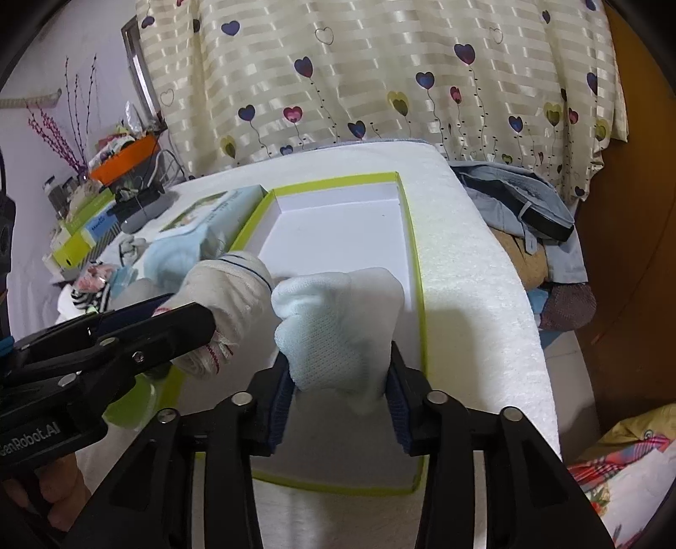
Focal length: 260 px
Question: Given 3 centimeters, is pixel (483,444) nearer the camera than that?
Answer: No.

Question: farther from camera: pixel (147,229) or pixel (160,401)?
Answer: pixel (147,229)

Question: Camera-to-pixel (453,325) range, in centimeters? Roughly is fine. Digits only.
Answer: 16

